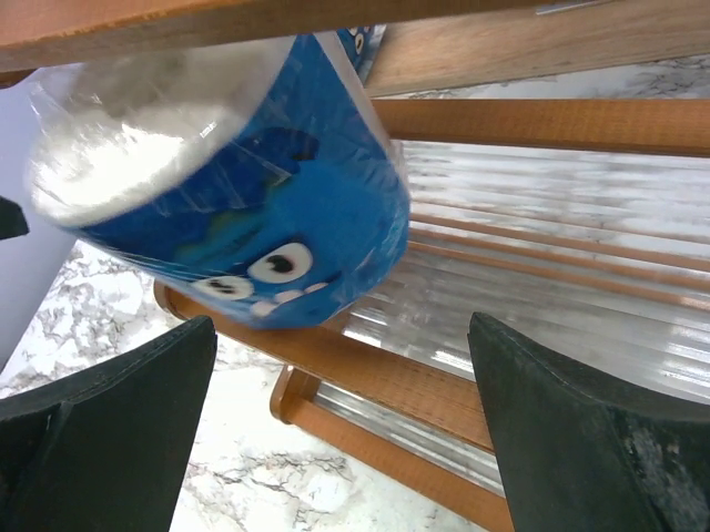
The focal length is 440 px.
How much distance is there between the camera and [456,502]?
10.11 inches

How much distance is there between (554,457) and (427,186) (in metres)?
0.334

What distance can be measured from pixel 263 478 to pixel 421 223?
24.8 cm

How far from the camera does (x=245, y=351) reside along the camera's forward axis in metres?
0.409

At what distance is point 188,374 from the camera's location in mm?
125

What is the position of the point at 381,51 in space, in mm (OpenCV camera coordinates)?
(26, -245, 489)

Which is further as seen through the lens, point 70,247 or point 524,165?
point 70,247

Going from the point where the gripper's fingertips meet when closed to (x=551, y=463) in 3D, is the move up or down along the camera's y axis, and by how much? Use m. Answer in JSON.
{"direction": "down", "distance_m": 0.019}

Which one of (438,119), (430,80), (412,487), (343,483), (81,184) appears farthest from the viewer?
(430,80)

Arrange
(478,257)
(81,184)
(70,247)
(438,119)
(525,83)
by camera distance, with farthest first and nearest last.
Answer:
(70,247) > (525,83) > (478,257) > (438,119) > (81,184)

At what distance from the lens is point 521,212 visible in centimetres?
34.5

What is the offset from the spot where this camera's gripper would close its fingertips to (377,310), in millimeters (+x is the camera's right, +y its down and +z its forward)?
(23, 16, 215)

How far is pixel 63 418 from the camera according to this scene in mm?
74

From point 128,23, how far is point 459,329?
11.51 inches

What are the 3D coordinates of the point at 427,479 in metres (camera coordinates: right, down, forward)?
(0.043, 0.131, 0.269)

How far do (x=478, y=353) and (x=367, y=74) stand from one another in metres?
0.423

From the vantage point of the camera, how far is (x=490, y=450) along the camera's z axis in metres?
0.140

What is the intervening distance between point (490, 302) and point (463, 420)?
7.52 inches

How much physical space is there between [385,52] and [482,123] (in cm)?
33.8

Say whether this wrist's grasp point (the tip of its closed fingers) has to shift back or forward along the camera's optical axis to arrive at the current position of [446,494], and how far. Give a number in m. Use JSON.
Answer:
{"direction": "forward", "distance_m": 0.111}

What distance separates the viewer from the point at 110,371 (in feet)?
0.316

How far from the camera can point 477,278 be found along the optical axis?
337 mm

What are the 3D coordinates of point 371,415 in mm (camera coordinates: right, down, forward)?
(10, 110, 327)

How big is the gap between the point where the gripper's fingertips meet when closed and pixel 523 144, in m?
0.113

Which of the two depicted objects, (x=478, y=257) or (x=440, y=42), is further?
(x=440, y=42)

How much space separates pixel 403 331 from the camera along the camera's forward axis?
0.346m
